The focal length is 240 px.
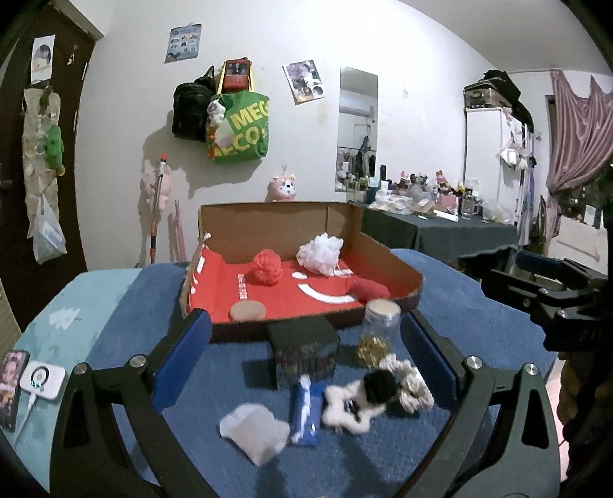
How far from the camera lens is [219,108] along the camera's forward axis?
94.6 centimetres

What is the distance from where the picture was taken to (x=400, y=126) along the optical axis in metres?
1.461

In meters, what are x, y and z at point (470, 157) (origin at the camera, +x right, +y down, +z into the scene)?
(1.498, -0.787, 1.644)

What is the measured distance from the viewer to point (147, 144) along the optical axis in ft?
3.431

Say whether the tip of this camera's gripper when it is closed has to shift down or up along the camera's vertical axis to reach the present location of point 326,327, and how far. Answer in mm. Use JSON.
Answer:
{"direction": "down", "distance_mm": 51}

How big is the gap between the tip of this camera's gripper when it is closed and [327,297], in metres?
0.278

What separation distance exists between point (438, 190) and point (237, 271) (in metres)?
1.610

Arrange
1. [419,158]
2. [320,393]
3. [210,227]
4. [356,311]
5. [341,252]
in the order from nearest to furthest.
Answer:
[320,393], [356,311], [210,227], [341,252], [419,158]

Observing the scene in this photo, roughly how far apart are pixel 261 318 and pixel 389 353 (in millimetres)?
186

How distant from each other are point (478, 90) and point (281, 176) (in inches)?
76.20

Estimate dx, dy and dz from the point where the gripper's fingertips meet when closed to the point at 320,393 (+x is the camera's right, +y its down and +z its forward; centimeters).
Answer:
(1.7, 11.5, 7.2)

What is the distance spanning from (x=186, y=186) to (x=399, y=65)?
1.727m

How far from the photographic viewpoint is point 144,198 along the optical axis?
113.7 centimetres

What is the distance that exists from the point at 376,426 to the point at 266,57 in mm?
1604

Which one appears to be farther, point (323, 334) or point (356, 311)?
point (356, 311)

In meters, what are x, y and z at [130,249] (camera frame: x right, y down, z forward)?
(-1.093, 0.032, 1.190)

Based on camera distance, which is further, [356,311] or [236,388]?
[356,311]

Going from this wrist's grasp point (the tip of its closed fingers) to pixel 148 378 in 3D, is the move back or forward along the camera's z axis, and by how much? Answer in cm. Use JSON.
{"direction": "back", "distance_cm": 7.6}

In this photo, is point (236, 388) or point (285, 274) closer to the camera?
point (236, 388)

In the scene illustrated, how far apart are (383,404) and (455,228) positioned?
1067 millimetres

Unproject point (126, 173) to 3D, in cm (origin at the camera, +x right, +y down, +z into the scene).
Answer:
(-104.5, -41.5, 105.5)

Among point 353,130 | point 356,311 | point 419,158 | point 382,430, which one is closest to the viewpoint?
point 382,430

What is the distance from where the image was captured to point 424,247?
3.082 ft

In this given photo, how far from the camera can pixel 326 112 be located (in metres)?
1.295

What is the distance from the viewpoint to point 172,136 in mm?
1083

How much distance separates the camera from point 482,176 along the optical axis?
60.91 inches

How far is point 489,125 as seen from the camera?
1.348 meters
